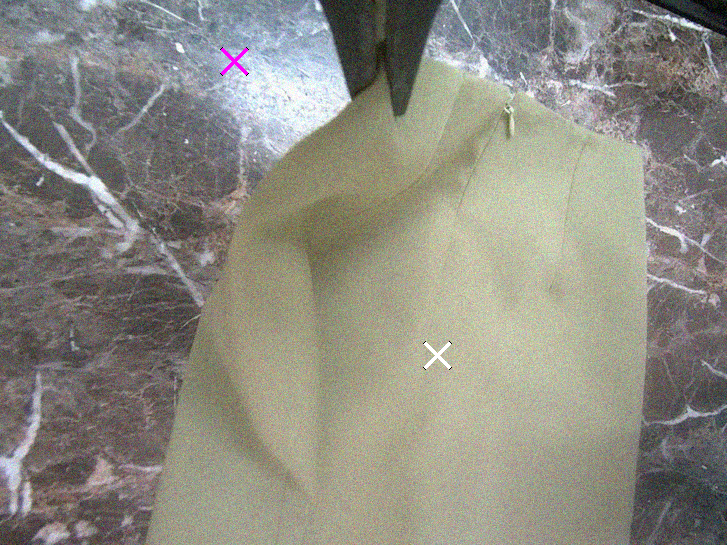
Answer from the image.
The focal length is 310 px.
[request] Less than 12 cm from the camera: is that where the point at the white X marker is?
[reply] Nope
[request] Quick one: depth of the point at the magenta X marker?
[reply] Approx. 18.7 cm
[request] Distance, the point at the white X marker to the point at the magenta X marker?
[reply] Approx. 21.4 cm
